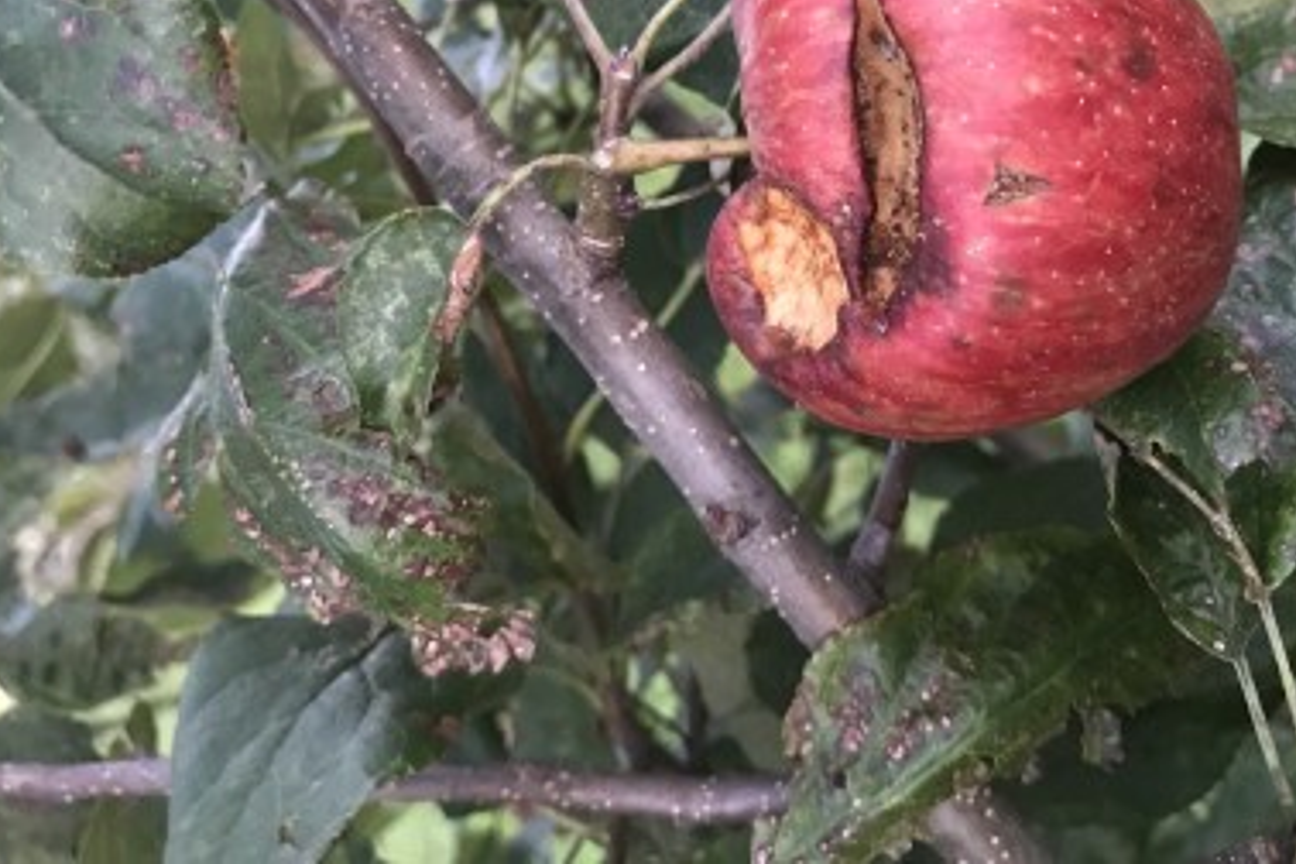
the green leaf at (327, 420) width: 3.4 centimetres.
